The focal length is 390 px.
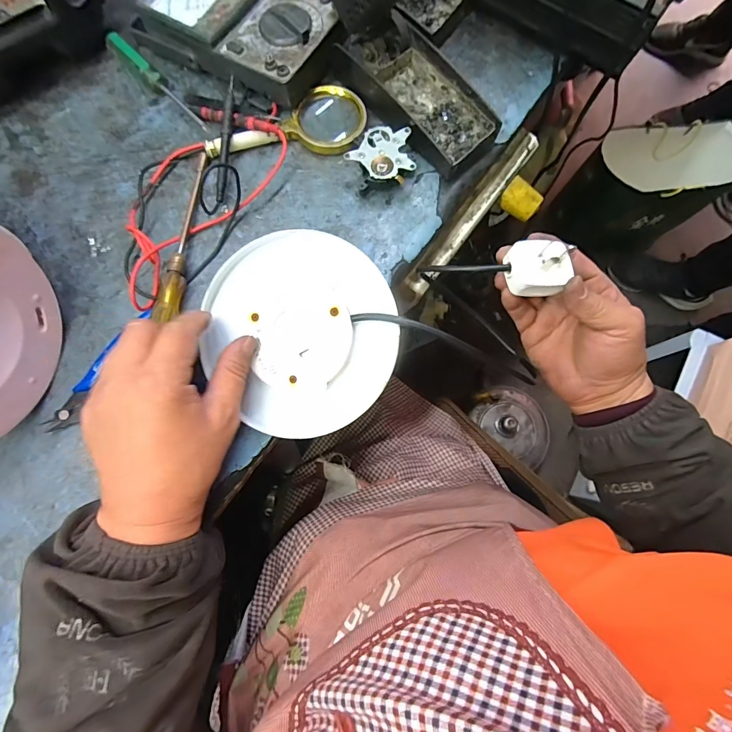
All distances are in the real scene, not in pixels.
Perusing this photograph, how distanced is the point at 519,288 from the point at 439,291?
2.907 feet

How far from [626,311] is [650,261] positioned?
1.04 m

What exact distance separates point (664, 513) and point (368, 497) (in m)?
0.26

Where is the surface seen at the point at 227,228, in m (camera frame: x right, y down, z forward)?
(-0.126, -0.125, 0.353)

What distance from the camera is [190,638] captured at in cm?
24.3

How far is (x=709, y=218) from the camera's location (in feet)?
4.12

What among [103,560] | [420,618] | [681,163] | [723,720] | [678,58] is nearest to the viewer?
[723,720]

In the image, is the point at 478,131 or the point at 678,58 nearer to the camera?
the point at 478,131

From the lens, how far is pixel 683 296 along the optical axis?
3.724 feet

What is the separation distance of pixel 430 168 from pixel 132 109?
299 millimetres

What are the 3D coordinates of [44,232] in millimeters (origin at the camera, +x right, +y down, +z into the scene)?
(-295, -122, 357)

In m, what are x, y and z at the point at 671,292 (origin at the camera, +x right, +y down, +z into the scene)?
(0.898, -0.216, 1.144)

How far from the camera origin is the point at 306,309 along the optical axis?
0.31 m

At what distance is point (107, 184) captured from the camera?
36.6 centimetres

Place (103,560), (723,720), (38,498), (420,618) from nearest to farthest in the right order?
(723,720) < (420,618) < (103,560) < (38,498)

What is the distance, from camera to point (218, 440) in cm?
26.4

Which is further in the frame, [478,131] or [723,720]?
[478,131]

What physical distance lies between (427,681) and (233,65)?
0.47 meters

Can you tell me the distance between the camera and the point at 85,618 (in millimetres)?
219

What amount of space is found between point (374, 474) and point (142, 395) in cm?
31.8

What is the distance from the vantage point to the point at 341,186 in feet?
1.20

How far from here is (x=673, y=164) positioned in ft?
3.35

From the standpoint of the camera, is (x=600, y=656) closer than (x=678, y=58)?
Yes
